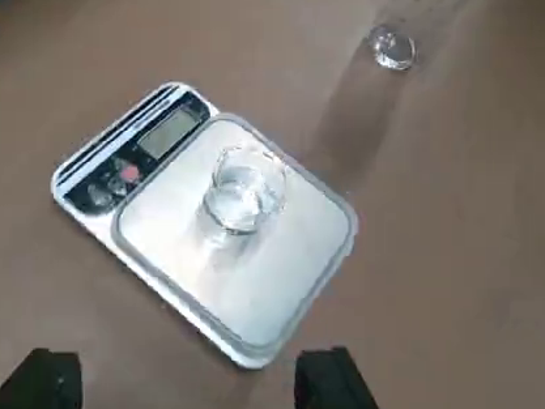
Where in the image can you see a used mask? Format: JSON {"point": null}
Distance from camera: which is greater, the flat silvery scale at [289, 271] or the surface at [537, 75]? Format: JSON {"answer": "surface at [537, 75]"}
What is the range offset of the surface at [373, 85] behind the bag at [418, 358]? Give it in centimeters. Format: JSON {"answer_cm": null}
